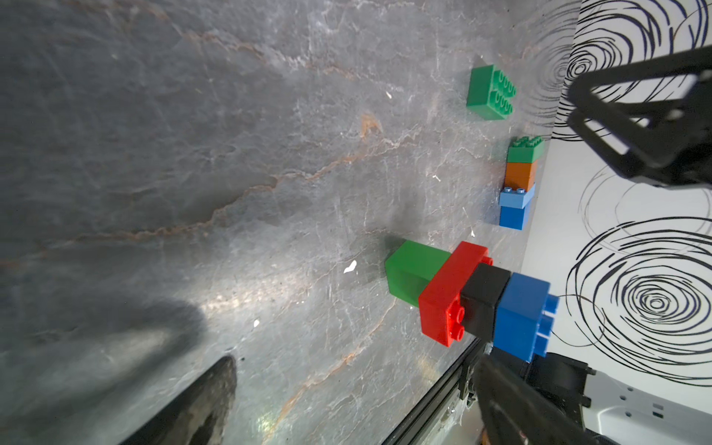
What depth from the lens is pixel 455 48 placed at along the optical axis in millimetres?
203

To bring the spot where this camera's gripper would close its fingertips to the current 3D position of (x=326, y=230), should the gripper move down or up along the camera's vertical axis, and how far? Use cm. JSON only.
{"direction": "up", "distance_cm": 4.7}

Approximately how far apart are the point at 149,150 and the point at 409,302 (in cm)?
17.0

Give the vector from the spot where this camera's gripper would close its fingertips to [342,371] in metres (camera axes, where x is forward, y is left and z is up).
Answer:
(0.082, 0.007, -0.047)

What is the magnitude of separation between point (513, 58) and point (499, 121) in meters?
0.070

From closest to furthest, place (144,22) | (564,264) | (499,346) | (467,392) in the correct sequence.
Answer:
(144,22), (499,346), (467,392), (564,264)

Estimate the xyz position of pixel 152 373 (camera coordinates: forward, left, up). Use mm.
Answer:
(93, 75, -52)

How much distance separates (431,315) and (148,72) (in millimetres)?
164

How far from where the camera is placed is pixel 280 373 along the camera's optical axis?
0.137 metres

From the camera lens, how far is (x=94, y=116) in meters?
0.070

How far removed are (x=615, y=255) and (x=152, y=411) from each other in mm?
811

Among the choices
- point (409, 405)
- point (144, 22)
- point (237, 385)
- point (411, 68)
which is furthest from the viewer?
point (409, 405)

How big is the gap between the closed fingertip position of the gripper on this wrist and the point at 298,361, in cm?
6.4

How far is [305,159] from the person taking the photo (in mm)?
122

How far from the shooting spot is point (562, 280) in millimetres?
624

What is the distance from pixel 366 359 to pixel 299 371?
6.8 centimetres

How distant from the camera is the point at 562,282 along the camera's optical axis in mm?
625

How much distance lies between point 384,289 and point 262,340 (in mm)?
100

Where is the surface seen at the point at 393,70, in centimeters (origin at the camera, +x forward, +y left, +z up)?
(15.5, -2.5, 9.0)

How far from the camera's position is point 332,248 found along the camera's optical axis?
147mm

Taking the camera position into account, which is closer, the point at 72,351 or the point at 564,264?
the point at 72,351

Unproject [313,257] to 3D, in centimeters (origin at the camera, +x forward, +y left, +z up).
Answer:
(13.8, 2.2, -1.7)

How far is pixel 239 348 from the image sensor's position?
0.381ft

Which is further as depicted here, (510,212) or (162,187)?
(510,212)

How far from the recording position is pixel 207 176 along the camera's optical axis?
93 mm

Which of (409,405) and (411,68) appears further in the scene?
(409,405)

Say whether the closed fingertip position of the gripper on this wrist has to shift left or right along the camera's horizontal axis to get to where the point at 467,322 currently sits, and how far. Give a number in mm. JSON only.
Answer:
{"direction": "right", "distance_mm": 71}
